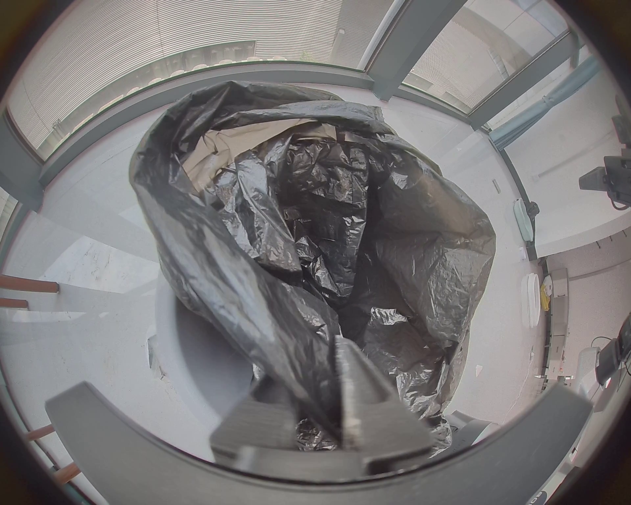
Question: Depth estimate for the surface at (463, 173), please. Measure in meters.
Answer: 0.642 meters.

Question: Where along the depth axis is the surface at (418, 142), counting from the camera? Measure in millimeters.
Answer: 564 millimeters.

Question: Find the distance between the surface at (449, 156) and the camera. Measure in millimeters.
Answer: 635 millimeters.

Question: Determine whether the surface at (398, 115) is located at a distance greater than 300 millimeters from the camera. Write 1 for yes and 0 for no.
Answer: 1

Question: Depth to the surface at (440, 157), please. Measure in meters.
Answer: 0.597 meters.

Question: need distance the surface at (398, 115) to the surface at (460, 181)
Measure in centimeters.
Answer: 41.3 centimeters.

